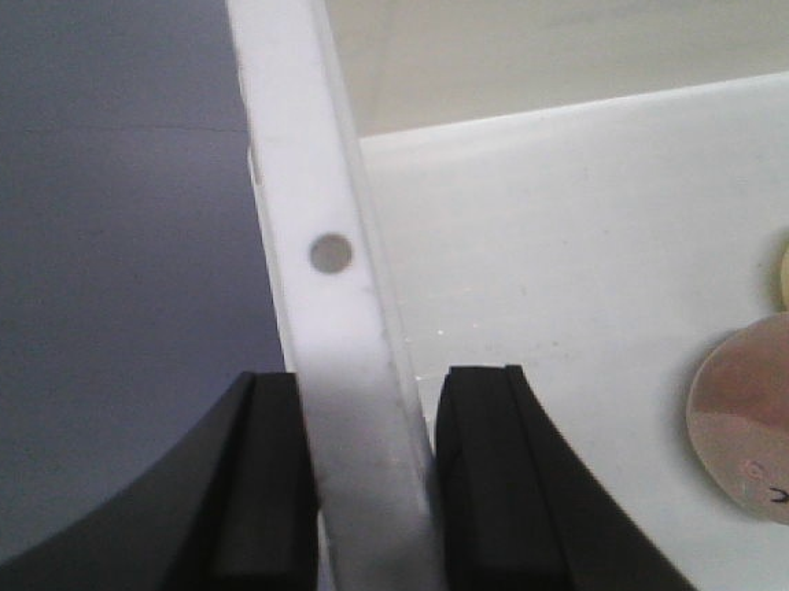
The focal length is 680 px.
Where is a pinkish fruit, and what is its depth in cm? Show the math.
Location: (767, 425)
Endpoints: (760, 321), (760, 514)
Span in the image = 514 - 321 = 193 px
True span ≈ 7.6 cm
Depth = focal length × true span / span in the image = 680 × 7.6 / 193 = 26.8 cm
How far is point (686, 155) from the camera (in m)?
0.368
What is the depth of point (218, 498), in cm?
7.9
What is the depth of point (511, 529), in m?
0.071
